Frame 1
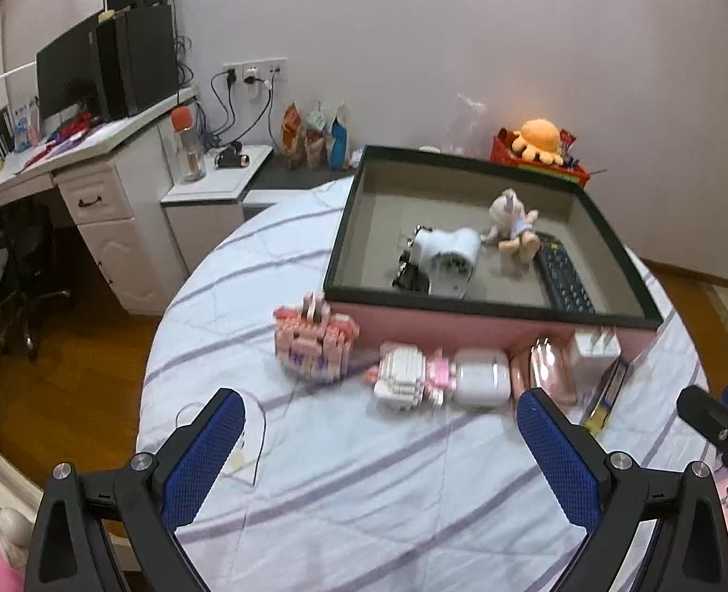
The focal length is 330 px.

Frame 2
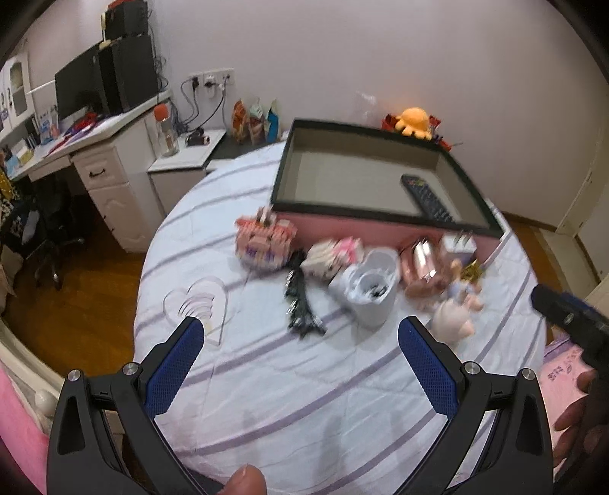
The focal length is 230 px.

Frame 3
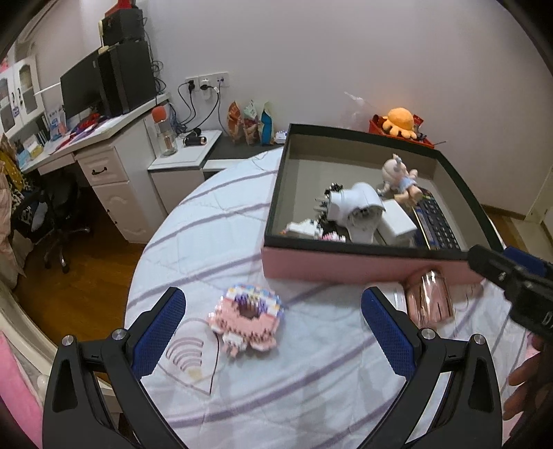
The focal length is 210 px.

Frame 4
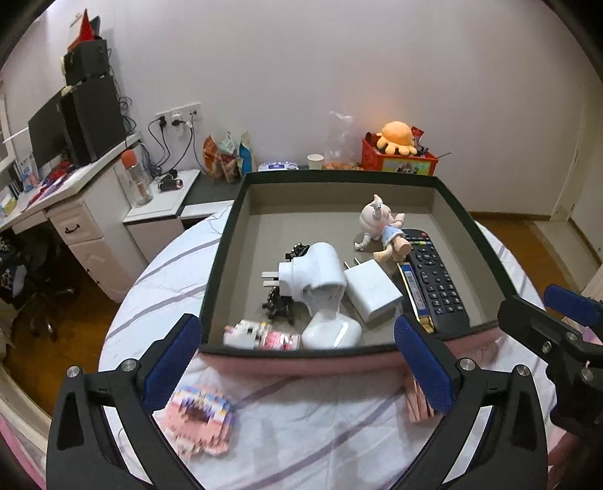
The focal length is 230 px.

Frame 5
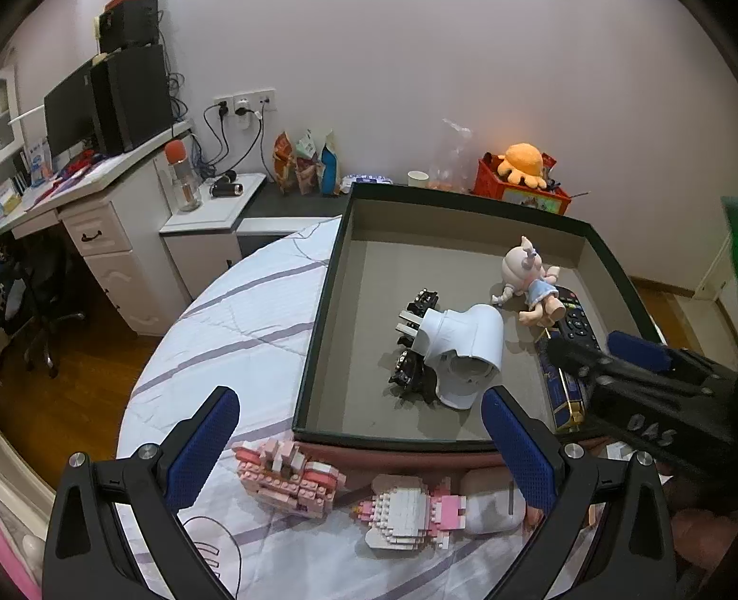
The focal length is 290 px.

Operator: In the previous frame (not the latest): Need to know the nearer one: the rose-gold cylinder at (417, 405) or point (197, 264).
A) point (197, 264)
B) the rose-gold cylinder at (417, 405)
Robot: B
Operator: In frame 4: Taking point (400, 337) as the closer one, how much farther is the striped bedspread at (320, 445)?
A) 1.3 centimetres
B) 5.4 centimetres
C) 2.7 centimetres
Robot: C
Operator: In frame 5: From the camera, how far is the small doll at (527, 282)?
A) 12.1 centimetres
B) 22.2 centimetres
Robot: B
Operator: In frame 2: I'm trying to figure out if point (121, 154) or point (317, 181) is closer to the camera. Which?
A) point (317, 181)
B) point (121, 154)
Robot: A
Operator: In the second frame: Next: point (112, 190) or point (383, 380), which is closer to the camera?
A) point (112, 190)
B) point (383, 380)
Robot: B
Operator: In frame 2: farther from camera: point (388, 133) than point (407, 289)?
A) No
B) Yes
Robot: B
